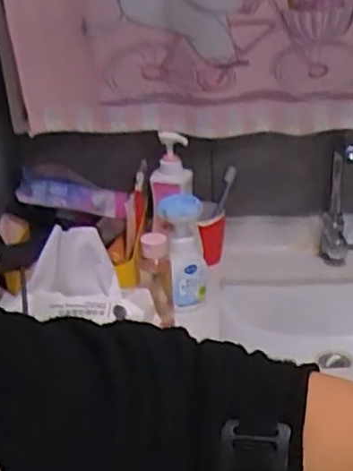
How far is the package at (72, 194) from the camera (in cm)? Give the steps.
Opposite edges: (20, 182), (128, 200)
Actual size ≈ 18.8 cm
Size in the image = √((128 - 20)² + (200 - 182)²) = 109 px
Focal length ≈ 660 px
Distance = focal length · actual size / size in the image = 660 · 18.8 / 109 = 113.8 cm
